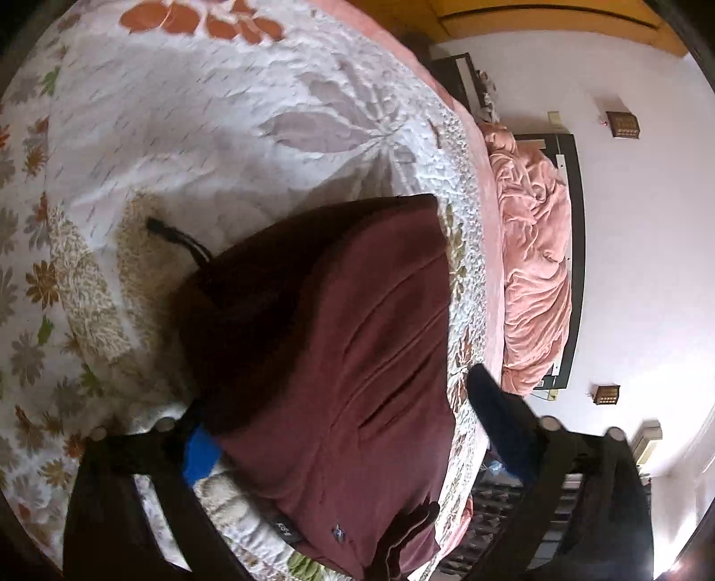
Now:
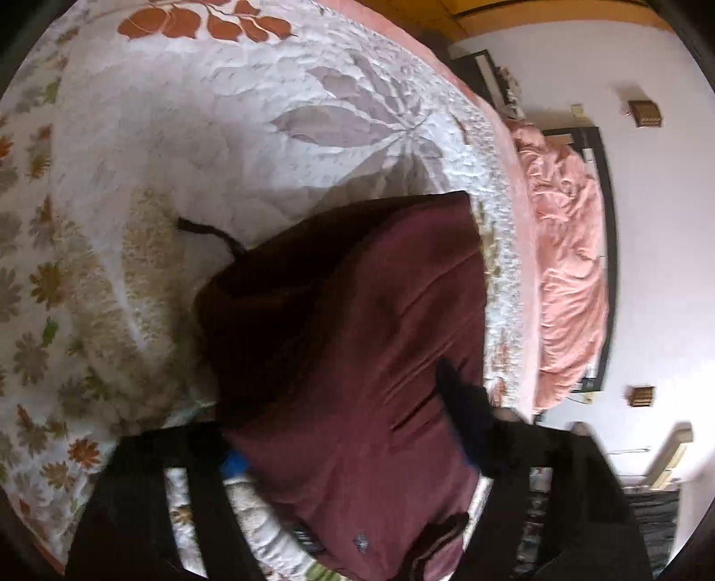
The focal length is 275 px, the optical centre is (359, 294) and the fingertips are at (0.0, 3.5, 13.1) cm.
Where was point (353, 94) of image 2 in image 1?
[336, 99]
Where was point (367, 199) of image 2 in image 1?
[343, 201]
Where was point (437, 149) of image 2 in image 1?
[410, 154]
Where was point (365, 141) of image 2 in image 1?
[344, 147]
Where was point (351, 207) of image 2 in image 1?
[327, 208]
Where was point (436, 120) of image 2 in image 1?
[412, 125]
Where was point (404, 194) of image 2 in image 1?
[377, 196]
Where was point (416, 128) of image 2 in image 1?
[392, 134]
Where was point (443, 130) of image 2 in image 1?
[418, 135]
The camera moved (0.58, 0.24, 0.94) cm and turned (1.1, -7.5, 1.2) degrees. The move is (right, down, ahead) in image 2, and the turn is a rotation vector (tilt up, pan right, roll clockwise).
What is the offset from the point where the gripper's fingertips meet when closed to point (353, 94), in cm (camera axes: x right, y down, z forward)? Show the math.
Same point in image 1: (336, 99)
Lens distortion: too large to triangulate
Depth ≈ 14.4 cm
Right of the camera ≈ -0.4 cm
Down from the camera ≈ -13.0 cm
From the fingertips = (right, down, depth) − fingertips = (-0.4, -13.0, 14.4) − (0.0, 3.5, 13.1) = (-0.4, -16.5, 1.3) cm
Would closing now pinch that exact spot? no
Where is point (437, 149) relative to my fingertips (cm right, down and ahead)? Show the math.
Same point in image 1: (410, 154)
Lens distortion: too large to triangulate
Depth ≈ 23.2 cm
Right of the camera ≈ 7.5 cm
Down from the camera ≈ -14.0 cm
From the fingertips = (right, down, depth) − fingertips = (7.5, -14.0, 23.2) − (0.0, 3.5, 13.1) = (7.5, -17.5, 10.1) cm
Would closing now pinch that exact spot? no
